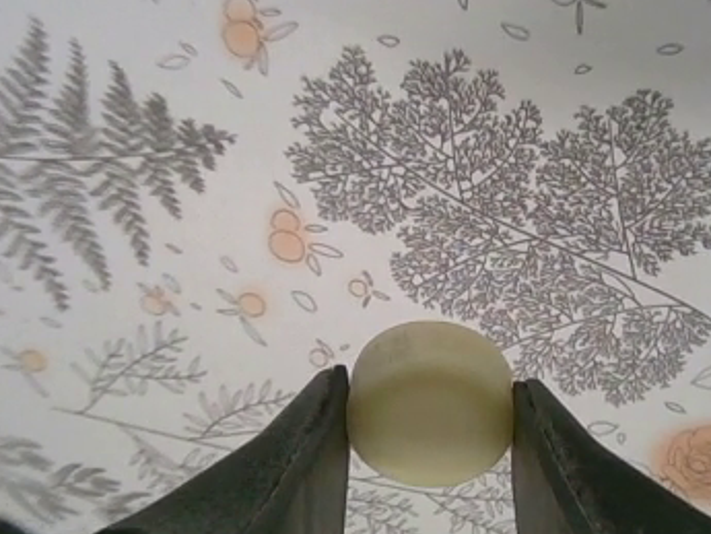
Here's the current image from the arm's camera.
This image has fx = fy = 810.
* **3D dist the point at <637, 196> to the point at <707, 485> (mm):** 93
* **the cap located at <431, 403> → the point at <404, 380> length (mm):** 6
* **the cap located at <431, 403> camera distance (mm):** 141
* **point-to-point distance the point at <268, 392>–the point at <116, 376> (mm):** 55
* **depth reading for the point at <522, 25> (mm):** 201
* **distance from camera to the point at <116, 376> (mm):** 283
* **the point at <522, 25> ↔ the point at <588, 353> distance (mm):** 93
